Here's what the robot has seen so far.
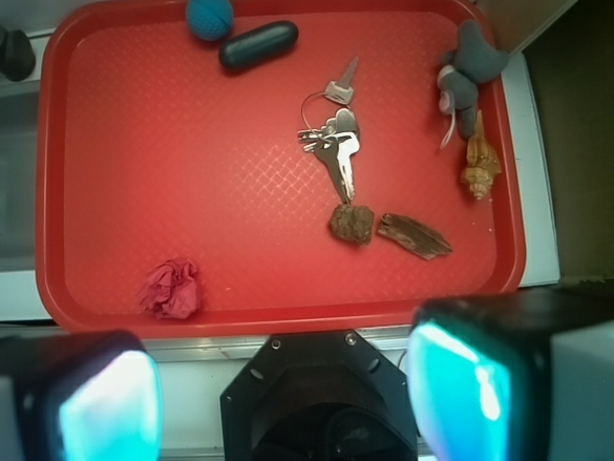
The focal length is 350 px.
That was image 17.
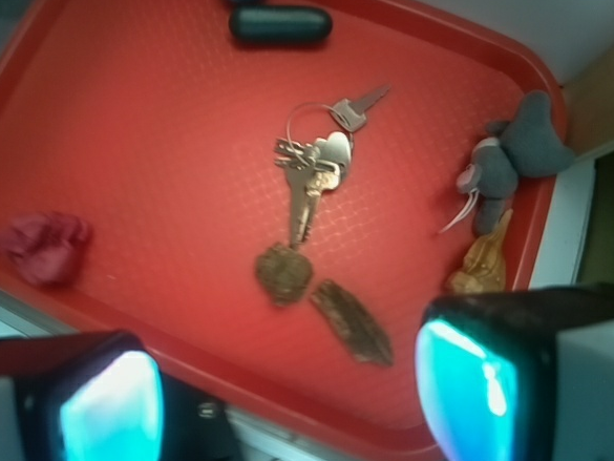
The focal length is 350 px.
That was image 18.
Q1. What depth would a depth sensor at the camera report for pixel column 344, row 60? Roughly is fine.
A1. 257 millimeters

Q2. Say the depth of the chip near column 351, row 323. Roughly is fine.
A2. 212 millimeters

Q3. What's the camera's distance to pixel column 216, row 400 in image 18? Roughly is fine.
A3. 202 millimeters

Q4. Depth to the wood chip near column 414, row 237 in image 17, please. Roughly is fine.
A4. 292 millimeters

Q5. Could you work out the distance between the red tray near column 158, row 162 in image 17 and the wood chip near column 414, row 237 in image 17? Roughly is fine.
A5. 231 millimeters

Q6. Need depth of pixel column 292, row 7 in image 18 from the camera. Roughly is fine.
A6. 244 millimeters

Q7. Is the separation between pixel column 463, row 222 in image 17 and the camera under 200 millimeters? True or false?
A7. false

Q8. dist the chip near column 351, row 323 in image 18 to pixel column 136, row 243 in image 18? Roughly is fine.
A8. 151 millimeters

